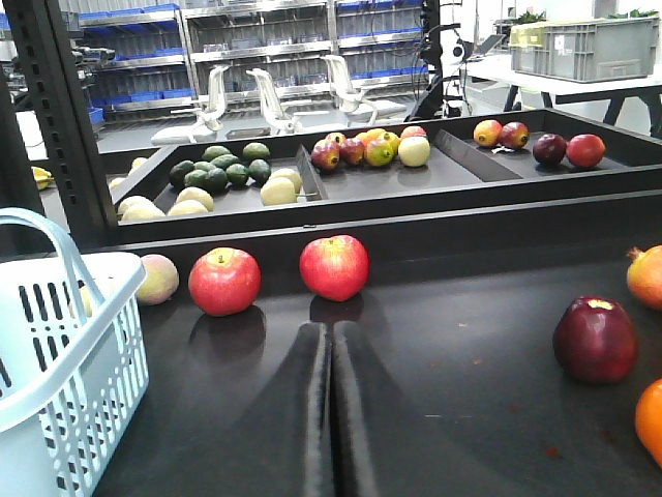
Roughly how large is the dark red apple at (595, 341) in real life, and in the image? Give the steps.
Physical span ~ 8.4 cm
Edges: (595, 296), (595, 383)
Span in the image = 383 - 296 = 87 px
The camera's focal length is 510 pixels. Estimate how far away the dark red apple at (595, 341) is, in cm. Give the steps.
Depth = focal length * physical span / span in the image = 510 * 8.4 / 87 = 49.2 cm
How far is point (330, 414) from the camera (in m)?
0.109
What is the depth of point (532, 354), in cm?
57.4
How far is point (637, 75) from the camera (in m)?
2.029
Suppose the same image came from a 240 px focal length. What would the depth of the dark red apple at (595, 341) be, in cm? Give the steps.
Depth = focal length * physical span / span in the image = 240 * 8.4 / 87 = 23.2 cm
